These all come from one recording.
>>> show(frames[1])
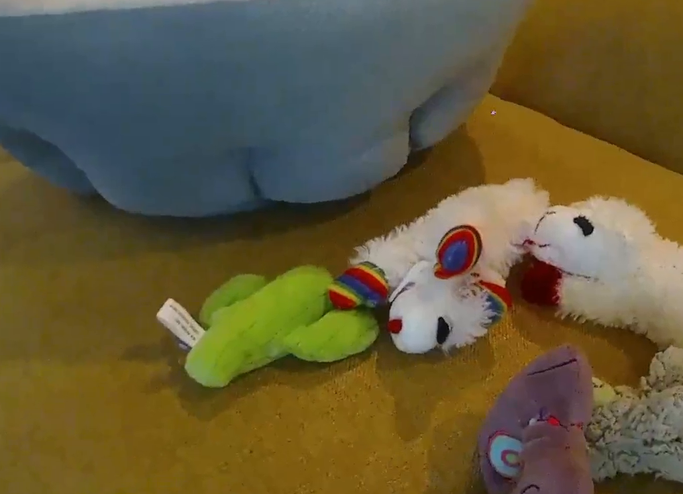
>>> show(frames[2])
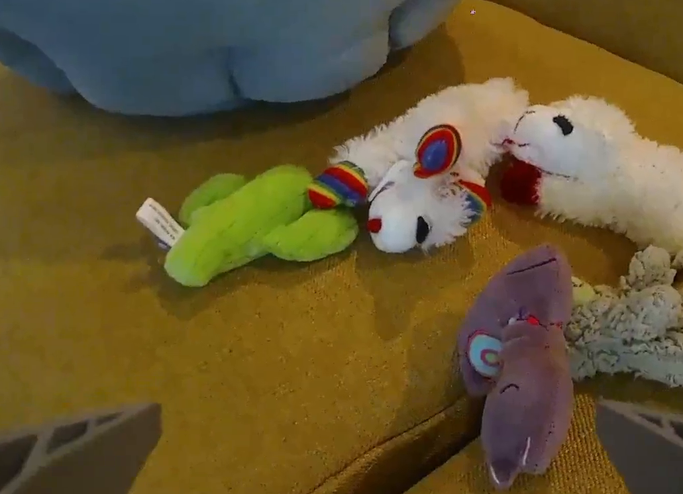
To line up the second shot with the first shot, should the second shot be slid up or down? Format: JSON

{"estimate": "down"}

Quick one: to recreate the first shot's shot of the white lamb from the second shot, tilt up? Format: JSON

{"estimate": "yes"}

